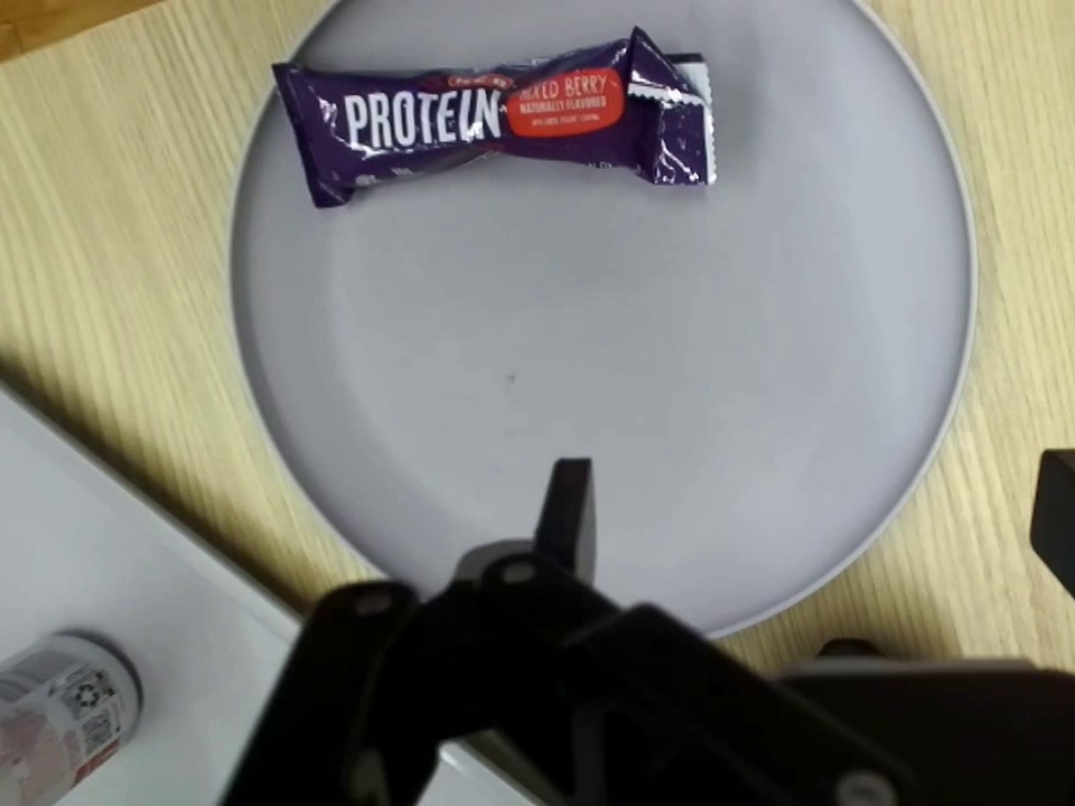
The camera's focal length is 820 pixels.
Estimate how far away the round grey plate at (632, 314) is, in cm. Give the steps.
True size ≈ 26.8 cm
Opposite edges: (233, 319), (974, 319)
Size in the image = 974 - 233 = 741 px
Distance = focal length · true size / size in the image = 820 · 26.8 / 741 = 29.7 cm
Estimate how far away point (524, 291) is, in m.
0.301
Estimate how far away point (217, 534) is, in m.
0.330
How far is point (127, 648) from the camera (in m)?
0.341
